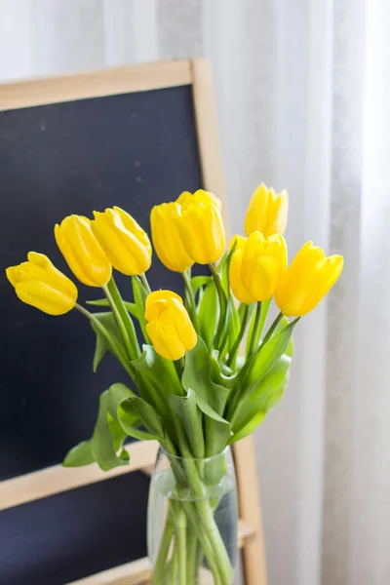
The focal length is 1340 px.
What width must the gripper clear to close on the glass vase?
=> ~9 centimetres
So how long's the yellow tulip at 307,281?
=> ~7 centimetres
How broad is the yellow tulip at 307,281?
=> ~4 centimetres
